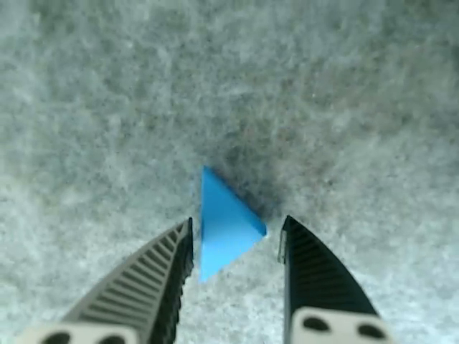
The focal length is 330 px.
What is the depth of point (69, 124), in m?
0.110
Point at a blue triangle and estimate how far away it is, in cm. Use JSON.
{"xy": [232, 228], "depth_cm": 11.9}
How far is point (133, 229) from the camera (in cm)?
12.6
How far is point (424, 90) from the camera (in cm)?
11.5
